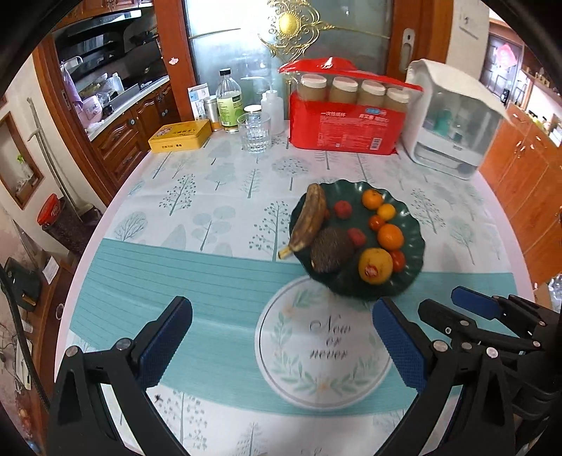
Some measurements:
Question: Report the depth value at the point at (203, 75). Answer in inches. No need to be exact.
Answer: 21in

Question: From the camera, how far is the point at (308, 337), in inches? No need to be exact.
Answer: 11in

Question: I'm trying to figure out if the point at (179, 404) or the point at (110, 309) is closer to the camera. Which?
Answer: The point at (179, 404)

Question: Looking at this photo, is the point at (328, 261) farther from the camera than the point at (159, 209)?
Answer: No

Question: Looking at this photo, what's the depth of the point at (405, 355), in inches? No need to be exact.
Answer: 3in

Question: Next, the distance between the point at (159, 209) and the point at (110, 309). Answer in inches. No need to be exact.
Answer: 9in

